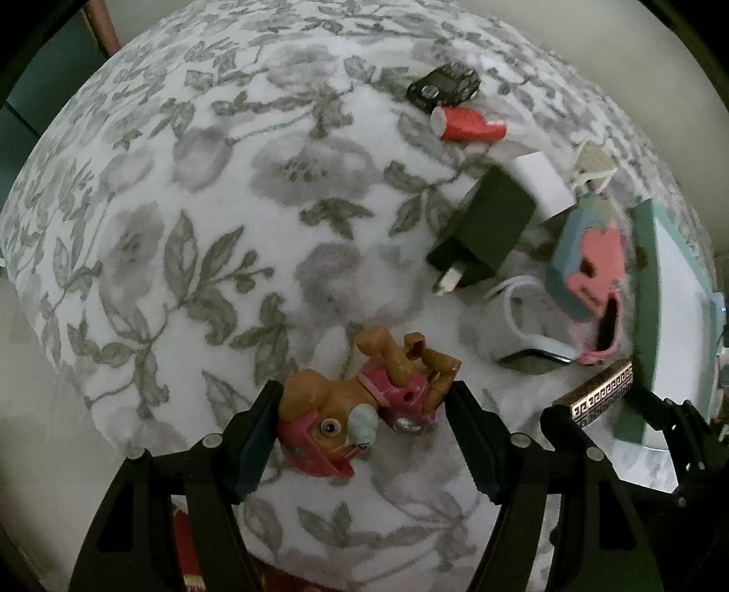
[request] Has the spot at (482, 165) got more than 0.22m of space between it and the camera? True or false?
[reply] false
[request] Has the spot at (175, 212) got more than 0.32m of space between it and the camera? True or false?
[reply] false
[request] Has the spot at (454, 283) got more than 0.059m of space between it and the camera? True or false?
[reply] true
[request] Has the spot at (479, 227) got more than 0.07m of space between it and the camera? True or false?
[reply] true
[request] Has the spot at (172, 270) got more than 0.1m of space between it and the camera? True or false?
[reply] true
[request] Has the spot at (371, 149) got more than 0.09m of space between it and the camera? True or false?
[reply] true
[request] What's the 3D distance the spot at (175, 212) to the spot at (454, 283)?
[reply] 0.164m
